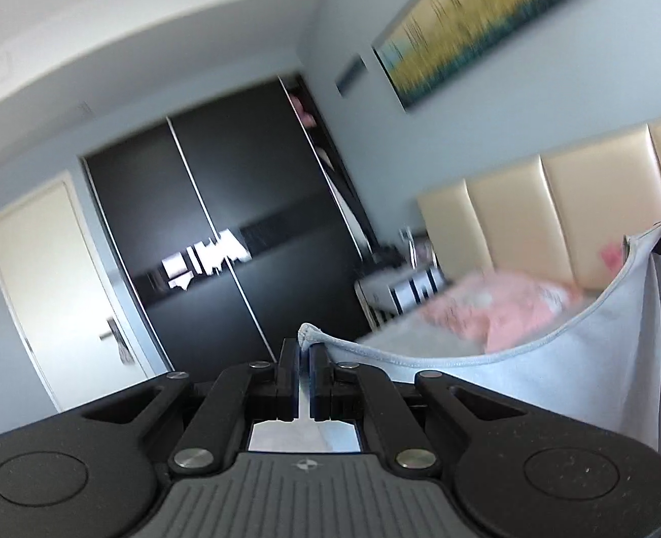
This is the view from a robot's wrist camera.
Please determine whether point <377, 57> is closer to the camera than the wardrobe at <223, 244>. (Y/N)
Y
